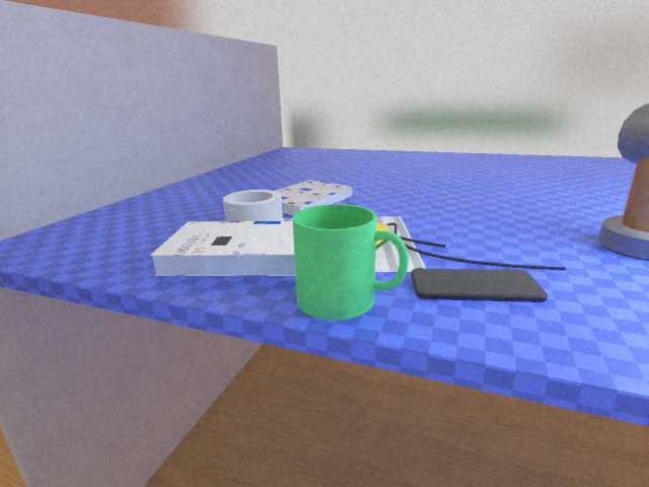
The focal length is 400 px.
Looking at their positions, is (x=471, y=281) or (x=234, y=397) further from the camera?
(x=234, y=397)

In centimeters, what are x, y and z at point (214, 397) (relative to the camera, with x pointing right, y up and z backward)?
(-38.0, -53.1, -137.4)

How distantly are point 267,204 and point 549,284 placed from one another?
44.6 centimetres

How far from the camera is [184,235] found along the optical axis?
0.597 metres

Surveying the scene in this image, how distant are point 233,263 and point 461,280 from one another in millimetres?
295

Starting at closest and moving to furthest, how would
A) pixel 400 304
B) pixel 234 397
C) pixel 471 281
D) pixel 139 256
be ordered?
pixel 400 304 → pixel 471 281 → pixel 139 256 → pixel 234 397

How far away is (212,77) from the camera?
1177mm

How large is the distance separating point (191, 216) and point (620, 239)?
72.3 cm

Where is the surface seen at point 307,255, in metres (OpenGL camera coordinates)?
(-0.017, -0.012, -0.414)

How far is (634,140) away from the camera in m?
0.545

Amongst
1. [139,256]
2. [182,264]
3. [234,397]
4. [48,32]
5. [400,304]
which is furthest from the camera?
[234,397]

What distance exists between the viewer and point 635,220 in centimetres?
56.4

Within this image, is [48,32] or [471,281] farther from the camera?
[48,32]

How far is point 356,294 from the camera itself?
426mm

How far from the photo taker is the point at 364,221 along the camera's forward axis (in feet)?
1.519

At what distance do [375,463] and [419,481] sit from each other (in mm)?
126

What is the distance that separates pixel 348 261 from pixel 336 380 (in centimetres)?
115.6

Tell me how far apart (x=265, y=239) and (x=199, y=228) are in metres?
0.124

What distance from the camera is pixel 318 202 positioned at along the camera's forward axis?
0.807m

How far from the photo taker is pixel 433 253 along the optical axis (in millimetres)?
593

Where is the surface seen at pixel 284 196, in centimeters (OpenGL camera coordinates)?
(-8.4, 9.9, -83.2)

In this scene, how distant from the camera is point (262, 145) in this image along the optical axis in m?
1.494

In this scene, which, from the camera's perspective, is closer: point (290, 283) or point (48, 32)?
point (290, 283)
